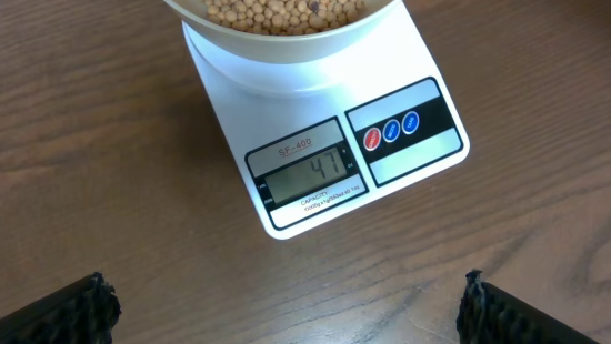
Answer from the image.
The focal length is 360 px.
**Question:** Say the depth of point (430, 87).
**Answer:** That's 25.1 centimeters.

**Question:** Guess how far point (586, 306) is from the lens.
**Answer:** 25.4 centimeters.

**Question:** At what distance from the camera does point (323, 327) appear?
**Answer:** Approximately 24.4 centimeters.

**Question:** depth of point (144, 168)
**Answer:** Approximately 25.2 centimeters.

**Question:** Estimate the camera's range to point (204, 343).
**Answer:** 23.7 centimeters or so.

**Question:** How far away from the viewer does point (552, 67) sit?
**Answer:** Around 28.2 centimeters.

